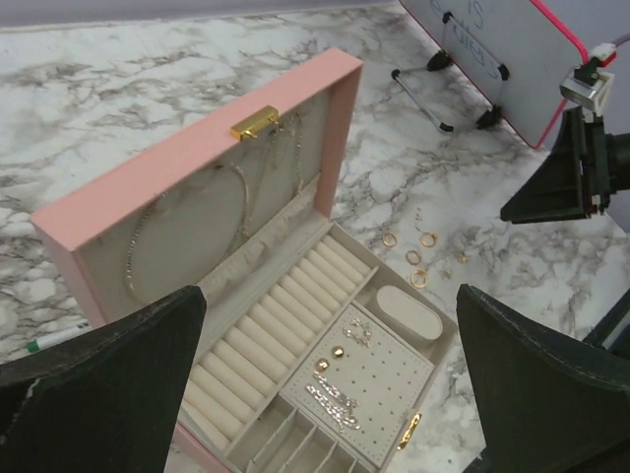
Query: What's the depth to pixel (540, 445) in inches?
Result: 3.2 inches
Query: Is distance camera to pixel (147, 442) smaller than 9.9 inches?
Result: Yes
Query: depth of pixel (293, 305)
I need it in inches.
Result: 15.1 inches
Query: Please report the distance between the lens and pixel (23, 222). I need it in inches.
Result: 16.8 inches
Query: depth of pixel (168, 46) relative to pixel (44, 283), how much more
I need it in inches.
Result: 8.4 inches
